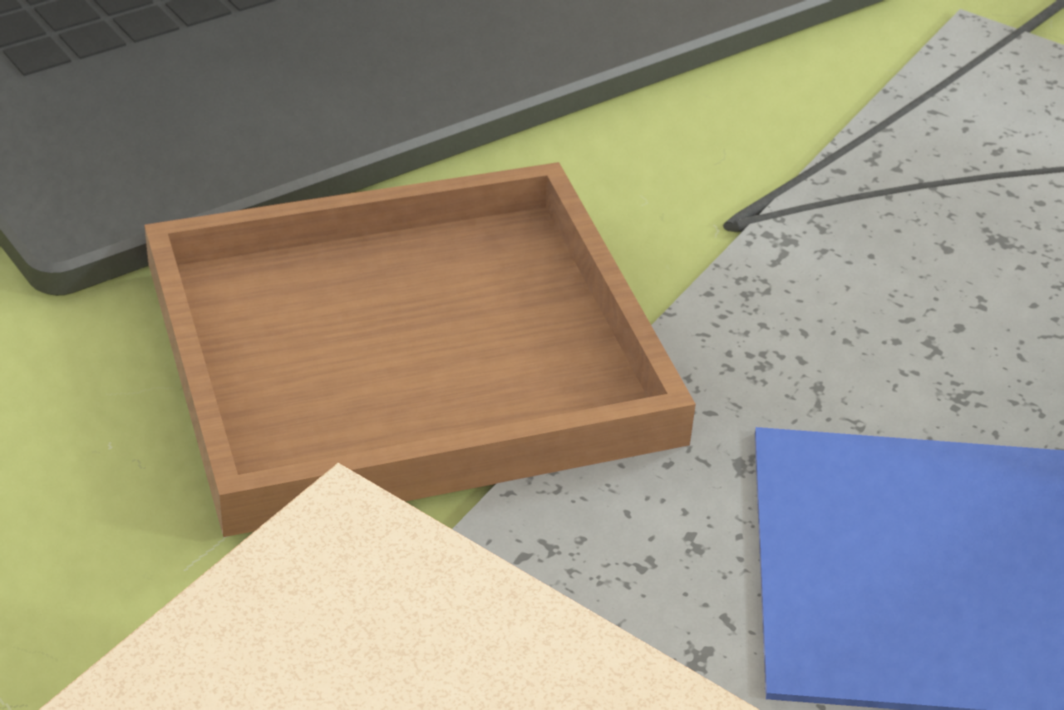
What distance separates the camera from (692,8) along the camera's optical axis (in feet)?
2.102

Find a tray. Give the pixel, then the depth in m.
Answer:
(409, 341), 0.513 m

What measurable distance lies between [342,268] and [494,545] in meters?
0.112

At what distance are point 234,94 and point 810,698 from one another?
274mm

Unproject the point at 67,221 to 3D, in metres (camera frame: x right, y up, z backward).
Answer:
(-0.132, 0.038, -0.536)

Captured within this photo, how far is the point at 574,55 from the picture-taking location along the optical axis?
2.018 feet

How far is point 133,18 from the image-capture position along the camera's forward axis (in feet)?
2.026

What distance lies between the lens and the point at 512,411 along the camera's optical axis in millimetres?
494

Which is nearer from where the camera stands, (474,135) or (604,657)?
(604,657)

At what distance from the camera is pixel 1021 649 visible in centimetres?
44.2

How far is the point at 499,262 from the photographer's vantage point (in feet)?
1.776

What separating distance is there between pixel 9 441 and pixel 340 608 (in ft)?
0.521

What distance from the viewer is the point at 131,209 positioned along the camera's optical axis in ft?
1.779

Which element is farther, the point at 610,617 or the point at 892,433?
the point at 892,433

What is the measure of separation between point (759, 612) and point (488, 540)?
0.068 meters

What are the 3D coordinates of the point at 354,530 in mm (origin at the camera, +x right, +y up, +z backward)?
(-36, -35, -379)

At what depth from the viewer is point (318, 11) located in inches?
24.73

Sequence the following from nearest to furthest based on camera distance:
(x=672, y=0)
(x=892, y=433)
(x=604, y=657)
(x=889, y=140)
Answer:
(x=604, y=657) → (x=892, y=433) → (x=889, y=140) → (x=672, y=0)
